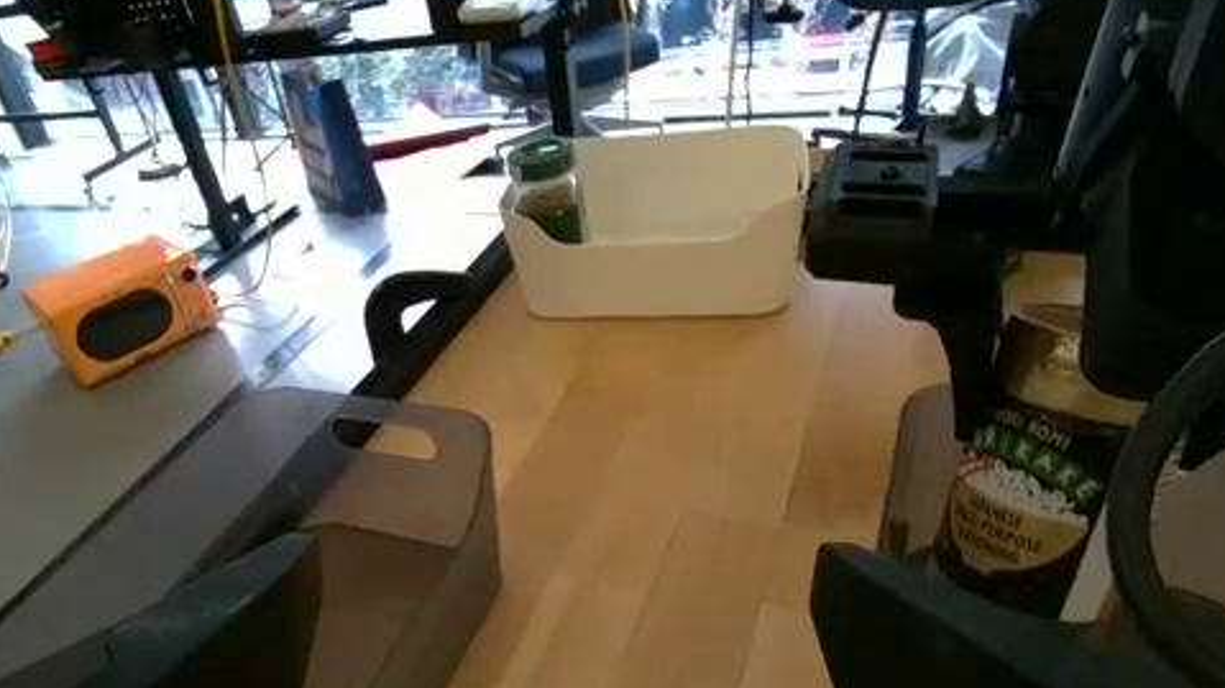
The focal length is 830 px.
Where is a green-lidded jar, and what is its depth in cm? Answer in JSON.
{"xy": [546, 195], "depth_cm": 52.8}
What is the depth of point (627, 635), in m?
0.350
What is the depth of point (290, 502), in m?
0.426
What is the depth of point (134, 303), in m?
2.383
